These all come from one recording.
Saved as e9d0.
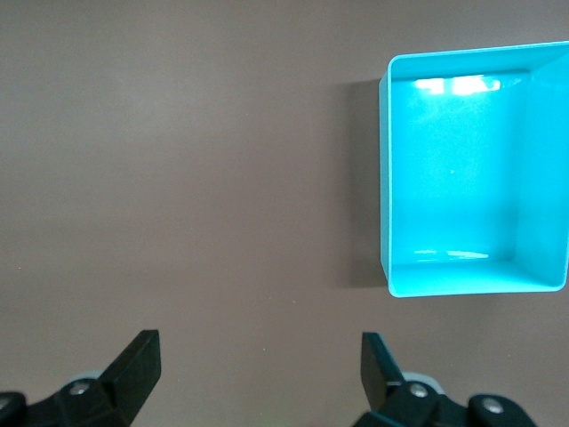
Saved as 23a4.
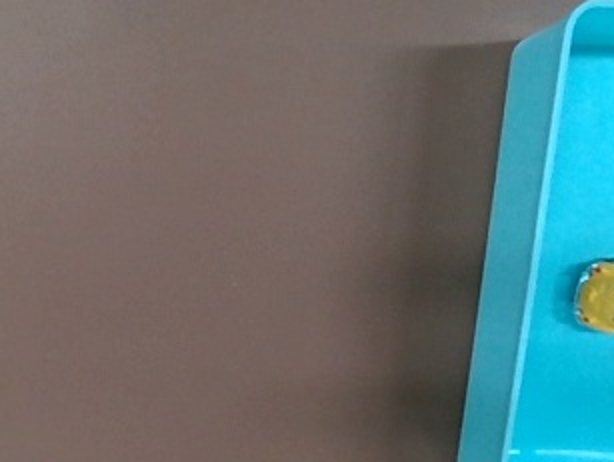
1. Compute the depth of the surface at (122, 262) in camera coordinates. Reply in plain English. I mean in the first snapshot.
That's 23.9 inches.
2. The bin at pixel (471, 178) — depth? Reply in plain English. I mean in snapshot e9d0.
It's 21.3 inches away.
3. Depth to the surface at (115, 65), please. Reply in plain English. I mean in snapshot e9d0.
Around 21.1 inches.
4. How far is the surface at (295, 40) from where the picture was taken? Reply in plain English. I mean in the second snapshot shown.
Approximately 19.4 inches.
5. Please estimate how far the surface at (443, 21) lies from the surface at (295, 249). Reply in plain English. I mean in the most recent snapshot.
Around 6.4 inches.
